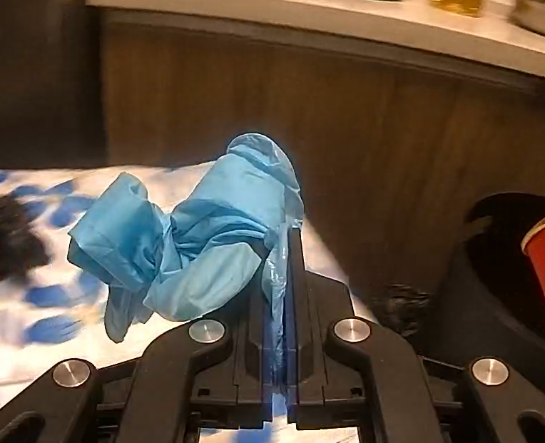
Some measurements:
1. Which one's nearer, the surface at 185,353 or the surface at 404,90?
The surface at 185,353
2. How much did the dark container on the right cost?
Can't tell from the photo.
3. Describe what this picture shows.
A black robotic gripper holds a crumpled piece of thin blue plastic above a white surface with blue patches, with a dark bin-like container on the right and a wooden panel behind.
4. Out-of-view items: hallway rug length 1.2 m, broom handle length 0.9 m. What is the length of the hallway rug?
The hallway rug is 1.2 m long.
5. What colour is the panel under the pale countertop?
Brown.
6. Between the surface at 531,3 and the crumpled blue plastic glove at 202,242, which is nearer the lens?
The crumpled blue plastic glove at 202,242
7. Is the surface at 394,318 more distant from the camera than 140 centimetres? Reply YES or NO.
NO
